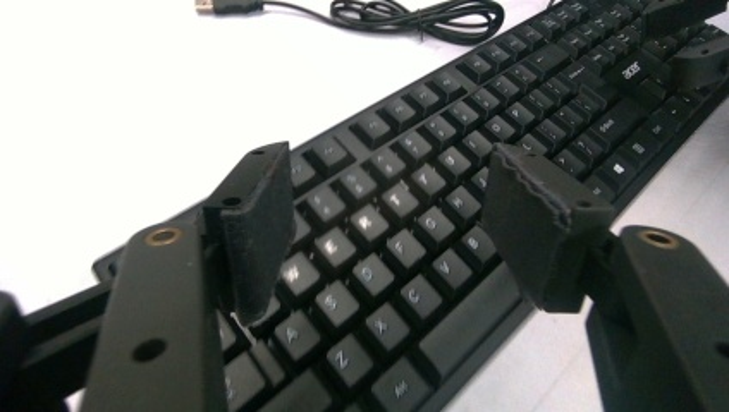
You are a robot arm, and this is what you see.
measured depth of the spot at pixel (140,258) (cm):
7
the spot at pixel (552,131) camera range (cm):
21
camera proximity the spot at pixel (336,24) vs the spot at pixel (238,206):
spot at pixel (238,206)
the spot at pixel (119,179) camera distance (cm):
18
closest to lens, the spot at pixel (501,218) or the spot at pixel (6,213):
spot at pixel (501,218)
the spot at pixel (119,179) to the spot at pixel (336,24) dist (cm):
17
